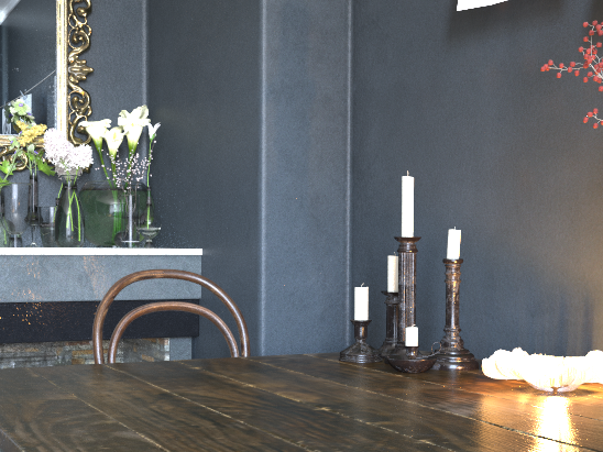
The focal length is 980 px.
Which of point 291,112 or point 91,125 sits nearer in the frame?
point 291,112

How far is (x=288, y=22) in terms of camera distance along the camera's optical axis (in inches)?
115

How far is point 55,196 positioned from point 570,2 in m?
2.20

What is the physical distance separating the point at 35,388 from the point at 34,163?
6.91 ft

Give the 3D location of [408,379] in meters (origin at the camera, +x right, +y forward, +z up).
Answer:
(0.20, 1.84, -0.29)

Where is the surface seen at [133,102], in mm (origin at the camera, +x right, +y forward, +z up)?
(-657, 3849, 481)

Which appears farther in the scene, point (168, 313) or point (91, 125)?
point (91, 125)

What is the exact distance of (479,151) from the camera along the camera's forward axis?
2433mm

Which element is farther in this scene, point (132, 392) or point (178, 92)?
point (178, 92)

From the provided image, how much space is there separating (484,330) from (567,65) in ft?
2.18

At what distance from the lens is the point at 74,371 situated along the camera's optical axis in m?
1.95

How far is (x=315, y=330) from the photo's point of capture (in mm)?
2952

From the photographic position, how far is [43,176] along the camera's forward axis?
3685 millimetres

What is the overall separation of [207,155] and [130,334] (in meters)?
0.65

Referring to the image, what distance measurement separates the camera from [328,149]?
2982 mm

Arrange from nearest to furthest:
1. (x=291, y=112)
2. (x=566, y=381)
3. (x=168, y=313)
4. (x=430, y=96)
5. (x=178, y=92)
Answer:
(x=566, y=381) → (x=430, y=96) → (x=291, y=112) → (x=168, y=313) → (x=178, y=92)

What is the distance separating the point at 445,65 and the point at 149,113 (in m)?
1.61

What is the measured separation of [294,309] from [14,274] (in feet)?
2.92

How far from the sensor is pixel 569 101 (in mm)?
2148

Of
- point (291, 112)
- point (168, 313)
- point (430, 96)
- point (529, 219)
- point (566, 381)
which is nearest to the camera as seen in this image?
point (566, 381)

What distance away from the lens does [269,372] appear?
1947 mm

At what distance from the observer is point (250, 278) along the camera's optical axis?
9.65 ft

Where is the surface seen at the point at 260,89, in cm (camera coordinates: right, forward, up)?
(-12, 289, 40)
